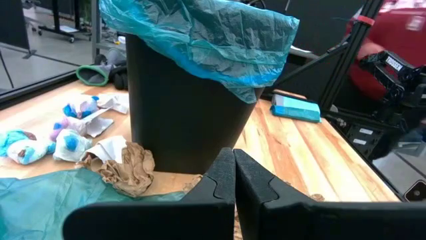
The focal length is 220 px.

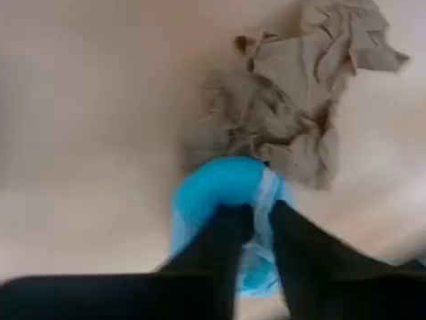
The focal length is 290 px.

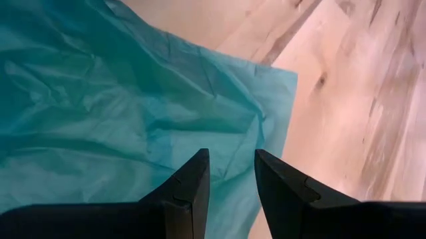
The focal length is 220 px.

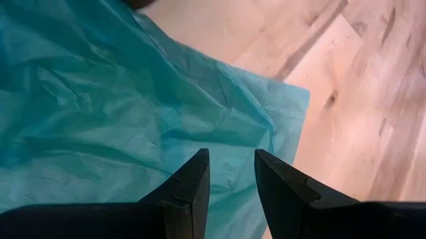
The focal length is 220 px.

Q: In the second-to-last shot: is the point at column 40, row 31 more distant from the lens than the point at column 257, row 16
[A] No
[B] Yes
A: A
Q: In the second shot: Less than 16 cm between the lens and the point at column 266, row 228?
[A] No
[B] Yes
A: B
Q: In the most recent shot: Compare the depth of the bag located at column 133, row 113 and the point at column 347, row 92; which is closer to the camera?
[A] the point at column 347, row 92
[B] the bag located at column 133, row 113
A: B
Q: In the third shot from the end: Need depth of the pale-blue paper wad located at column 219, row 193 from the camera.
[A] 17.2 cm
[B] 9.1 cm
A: B
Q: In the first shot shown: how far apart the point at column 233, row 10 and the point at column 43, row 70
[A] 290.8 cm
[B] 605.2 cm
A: A
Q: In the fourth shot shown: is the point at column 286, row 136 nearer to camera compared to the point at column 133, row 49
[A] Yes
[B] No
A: B
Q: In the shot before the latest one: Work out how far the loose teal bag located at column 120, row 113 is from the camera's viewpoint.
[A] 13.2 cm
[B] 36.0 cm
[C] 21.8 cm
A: A
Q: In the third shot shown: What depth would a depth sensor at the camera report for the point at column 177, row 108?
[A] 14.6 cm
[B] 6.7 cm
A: A
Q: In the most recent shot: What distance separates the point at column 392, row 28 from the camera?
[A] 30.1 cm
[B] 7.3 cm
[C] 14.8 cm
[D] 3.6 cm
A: A
